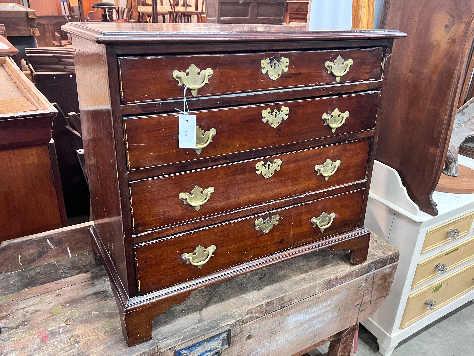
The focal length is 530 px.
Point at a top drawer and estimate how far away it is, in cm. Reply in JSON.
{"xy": [241, 72], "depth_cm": 137.6}
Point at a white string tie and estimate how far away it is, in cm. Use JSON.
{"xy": [184, 105], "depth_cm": 132.9}
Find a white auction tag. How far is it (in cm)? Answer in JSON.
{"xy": [186, 131], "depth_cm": 134.5}
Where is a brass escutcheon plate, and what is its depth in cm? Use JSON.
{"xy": [274, 67], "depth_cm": 141.8}
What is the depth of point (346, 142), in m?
1.657
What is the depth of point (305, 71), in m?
1.470
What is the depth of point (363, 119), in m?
1.650
